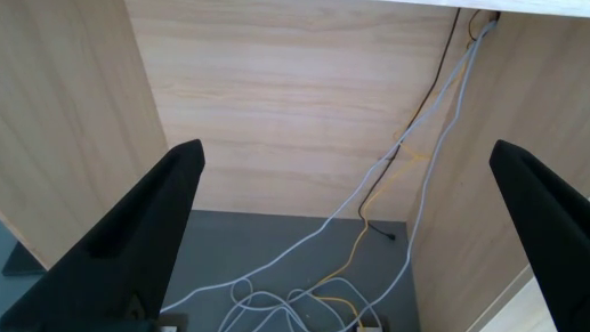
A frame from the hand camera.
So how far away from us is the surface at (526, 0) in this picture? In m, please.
Depth: 0.261 m.

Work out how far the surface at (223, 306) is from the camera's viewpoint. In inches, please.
Maybe 43.0 in.

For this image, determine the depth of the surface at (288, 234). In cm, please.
Estimated at 122.2 cm.

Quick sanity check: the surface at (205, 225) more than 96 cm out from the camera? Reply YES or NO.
YES.

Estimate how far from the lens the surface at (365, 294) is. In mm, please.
1097 mm.

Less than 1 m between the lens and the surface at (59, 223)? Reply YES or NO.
YES.

